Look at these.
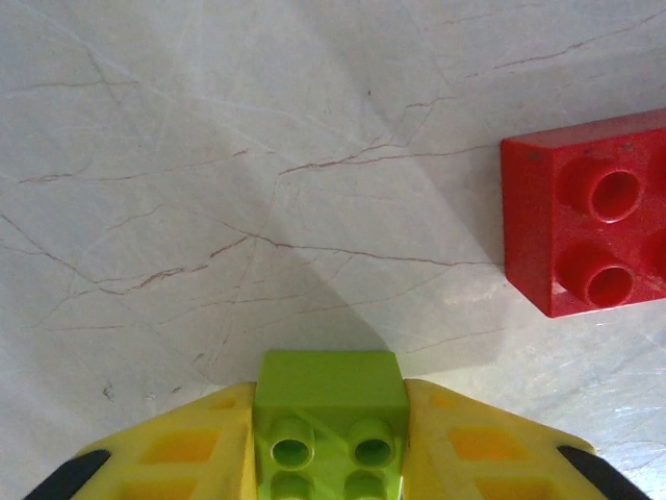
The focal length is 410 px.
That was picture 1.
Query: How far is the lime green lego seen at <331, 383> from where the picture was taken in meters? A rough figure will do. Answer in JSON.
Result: {"answer_m": 0.09}
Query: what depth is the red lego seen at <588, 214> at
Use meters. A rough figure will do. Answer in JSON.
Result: {"answer_m": 0.07}
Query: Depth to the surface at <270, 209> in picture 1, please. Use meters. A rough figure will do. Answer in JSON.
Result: {"answer_m": 0.09}
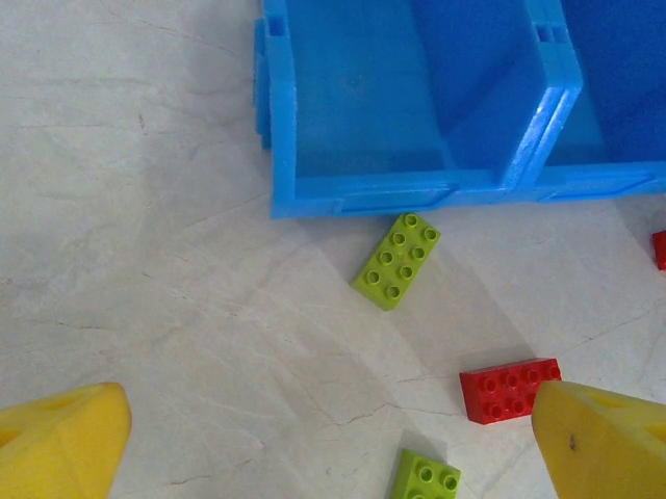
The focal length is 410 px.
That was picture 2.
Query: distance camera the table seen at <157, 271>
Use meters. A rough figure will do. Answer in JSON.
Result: {"answer_m": 0.26}
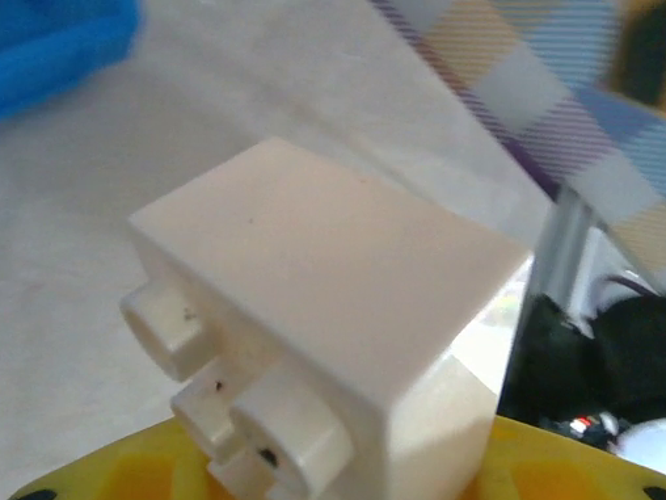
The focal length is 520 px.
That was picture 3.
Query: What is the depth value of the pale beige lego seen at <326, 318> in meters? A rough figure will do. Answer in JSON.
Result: {"answer_m": 0.05}
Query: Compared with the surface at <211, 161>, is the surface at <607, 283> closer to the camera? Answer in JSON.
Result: {"answer": false}
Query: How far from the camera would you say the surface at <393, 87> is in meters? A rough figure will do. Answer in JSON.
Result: {"answer_m": 0.54}
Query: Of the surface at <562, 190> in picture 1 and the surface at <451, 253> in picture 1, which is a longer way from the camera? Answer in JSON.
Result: {"answer": "surface at <451, 253> in picture 1"}
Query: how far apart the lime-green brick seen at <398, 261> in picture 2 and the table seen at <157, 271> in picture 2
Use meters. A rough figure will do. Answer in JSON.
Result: {"answer_m": 0.15}
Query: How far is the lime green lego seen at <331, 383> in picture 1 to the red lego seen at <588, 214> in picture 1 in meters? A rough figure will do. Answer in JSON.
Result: {"answer_m": 0.06}
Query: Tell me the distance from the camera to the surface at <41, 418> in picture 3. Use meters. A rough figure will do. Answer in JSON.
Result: {"answer_m": 0.25}
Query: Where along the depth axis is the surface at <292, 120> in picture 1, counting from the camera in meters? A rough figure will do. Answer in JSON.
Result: {"answer_m": 0.08}
